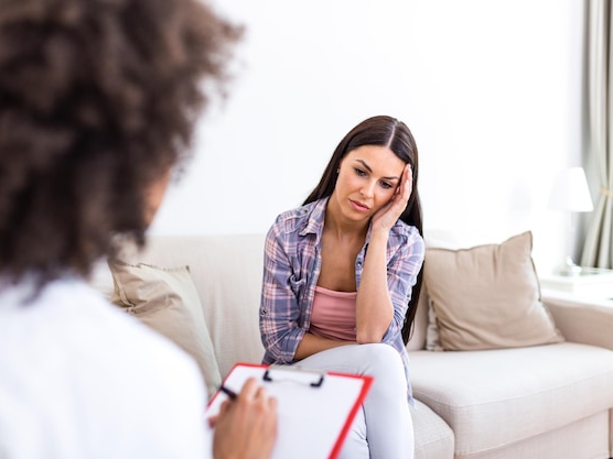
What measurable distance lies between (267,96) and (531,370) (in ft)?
4.54

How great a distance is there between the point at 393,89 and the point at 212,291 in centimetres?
142

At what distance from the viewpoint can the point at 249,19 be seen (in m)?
2.43

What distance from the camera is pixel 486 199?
11.1ft

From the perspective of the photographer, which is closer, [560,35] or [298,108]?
[298,108]

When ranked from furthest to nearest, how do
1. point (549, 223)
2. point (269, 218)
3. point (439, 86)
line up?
point (549, 223)
point (439, 86)
point (269, 218)

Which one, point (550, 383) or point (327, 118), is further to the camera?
point (327, 118)

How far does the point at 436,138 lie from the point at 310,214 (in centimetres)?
149

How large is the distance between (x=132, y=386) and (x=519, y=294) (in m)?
2.23

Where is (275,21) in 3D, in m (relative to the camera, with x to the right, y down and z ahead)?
(-0.12, -0.81, 2.52)

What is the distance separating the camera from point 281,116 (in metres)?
2.57

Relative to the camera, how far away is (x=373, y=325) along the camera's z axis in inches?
65.5

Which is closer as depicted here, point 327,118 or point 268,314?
point 268,314

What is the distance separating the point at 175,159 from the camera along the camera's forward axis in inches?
23.3

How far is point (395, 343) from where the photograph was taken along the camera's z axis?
69.0 inches

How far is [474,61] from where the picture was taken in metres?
3.30

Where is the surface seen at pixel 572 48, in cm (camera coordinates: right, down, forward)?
(156, -106, 381)

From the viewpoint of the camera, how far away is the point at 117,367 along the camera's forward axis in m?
0.50

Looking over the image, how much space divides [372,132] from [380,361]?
643 mm

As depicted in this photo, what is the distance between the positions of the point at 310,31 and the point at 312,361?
1556mm

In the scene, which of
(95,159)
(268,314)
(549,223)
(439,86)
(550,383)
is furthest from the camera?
(549,223)

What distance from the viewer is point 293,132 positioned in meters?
2.62

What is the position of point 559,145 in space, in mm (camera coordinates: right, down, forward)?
(1466, -485, 3765)
